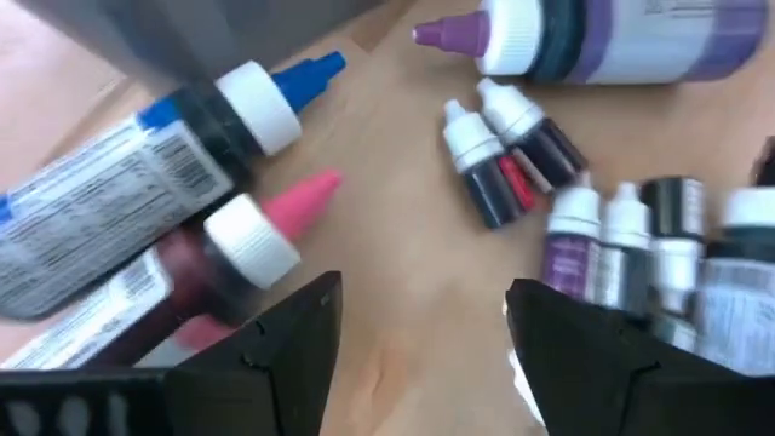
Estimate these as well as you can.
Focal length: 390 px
From the wrist camera's view, on which side of the gripper, right or left, could another object sit without sharing the white cap at (248, 89)'s side?
Answer:
right
In normalised coordinates running from -1 at the left edge to +1 at the right edge, is the white cap at (248, 89)'s horizontal coordinate positive or negative?
Answer:
negative
